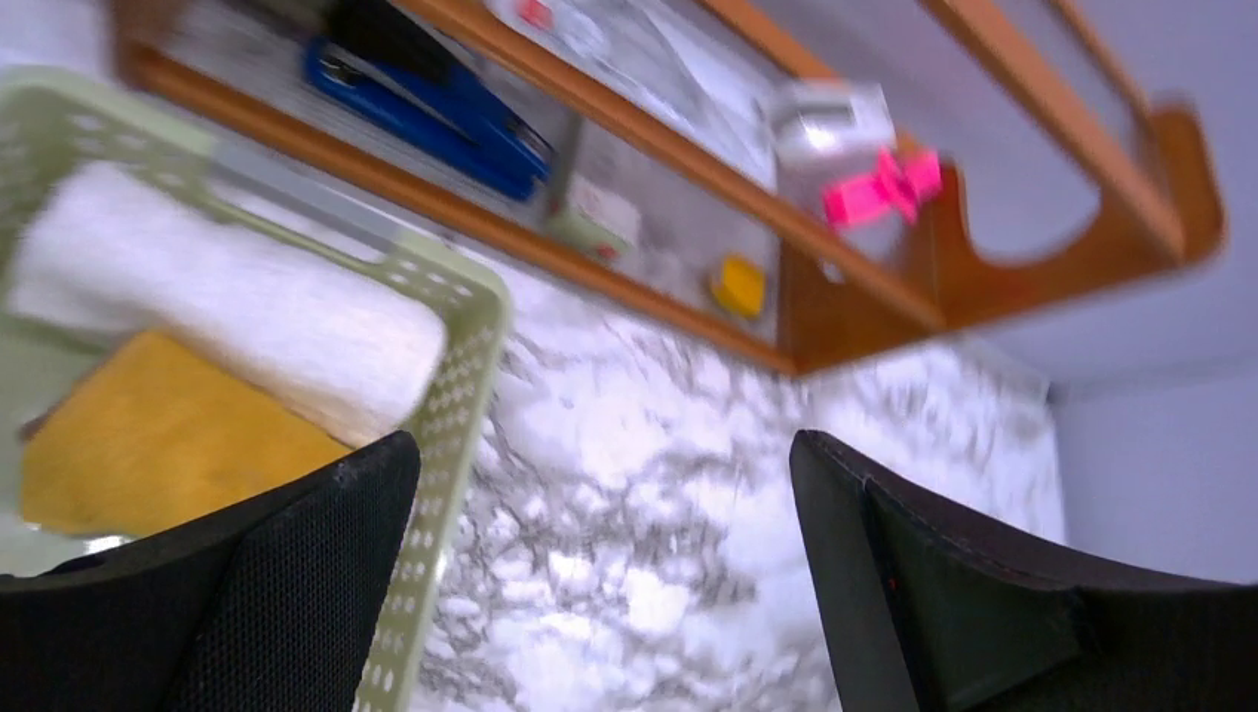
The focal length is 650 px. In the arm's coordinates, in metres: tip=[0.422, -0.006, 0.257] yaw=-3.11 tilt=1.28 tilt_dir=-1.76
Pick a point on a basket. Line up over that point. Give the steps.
Basket: pixel (71, 122)
Where the gripper would land: (349, 523)
Error right in the image ≈ -0.140 m
Error up in the image ≈ 0.146 m
Image right, in the arm's axes = (cos(yaw), sin(yaw)) = (cos(-3.11), sin(-3.11)) = (-1.000, -0.032)
Image up, in the arm's axes = (-sin(yaw), cos(yaw)) = (0.032, -1.000)
Move = error right * image right + error up * image up = -0.140 * (-1.000, -0.032) + 0.146 * (0.032, -1.000) = (0.145, -0.142) m
Goal = tip + move = (0.422, -0.006) + (0.145, -0.142) = (0.567, -0.148) m
Distance to move = sqrt(0.145^2 + (-0.142)^2) = 0.203 m
Lined up to begin with (within 0.02 m)? 0.203 >= 0.02, so no
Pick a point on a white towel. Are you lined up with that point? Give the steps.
White towel: pixel (128, 266)
Where the gripper would land: (349, 523)
Error right in the image ≈ -0.110 m
Error up in the image ≈ 0.086 m
Image right, in the arm's axes = (cos(yaw), sin(yaw)) = (cos(-3.11), sin(-3.11)) = (-1.000, -0.032)
Image up, in the arm's axes = (-sin(yaw), cos(yaw)) = (0.032, -1.000)
Move = error right * image right + error up * image up = -0.110 * (-1.000, -0.032) + 0.086 * (0.032, -1.000) = (0.113, -0.082) m
Goal = tip + move = (0.422, -0.006) + (0.113, -0.082) = (0.535, -0.088) m
Distance to move = sqrt(0.113^2 + (-0.082)^2) = 0.140 m
Lined up (within 0.02 m)? 0.140 >= 0.02, so no
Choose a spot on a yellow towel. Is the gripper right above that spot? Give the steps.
Yellow towel: pixel (163, 444)
Where the gripper would land: (349, 523)
Error right in the image ≈ -0.086 m
Error up in the image ≈ 0.020 m
Image right, in the arm's axes = (cos(yaw), sin(yaw)) = (cos(-3.11), sin(-3.11)) = (-1.000, -0.032)
Image up, in the arm's axes = (-sin(yaw), cos(yaw)) = (0.032, -1.000)
Move = error right * image right + error up * image up = -0.086 * (-1.000, -0.032) + 0.020 * (0.032, -1.000) = (0.087, -0.017) m
Goal = tip + move = (0.422, -0.006) + (0.087, -0.017) = (0.509, -0.023) m
Distance to move = sqrt(0.087^2 + (-0.017)^2) = 0.089 m
Lined up (within 0.02 m)? 0.089 >= 0.02, so no
